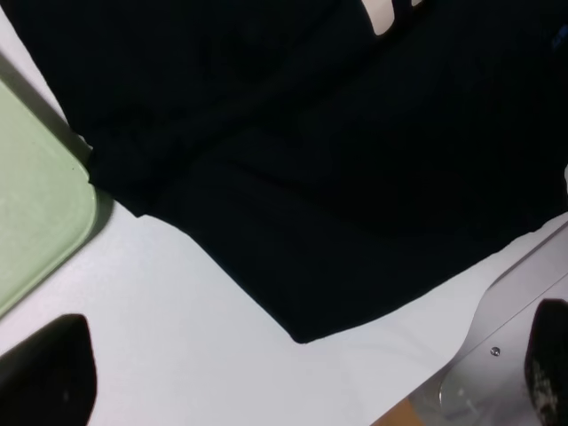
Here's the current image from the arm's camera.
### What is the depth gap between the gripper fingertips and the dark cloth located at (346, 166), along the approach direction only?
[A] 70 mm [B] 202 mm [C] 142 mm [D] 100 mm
[B] 202 mm

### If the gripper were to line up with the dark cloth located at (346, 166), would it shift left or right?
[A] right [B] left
[A] right

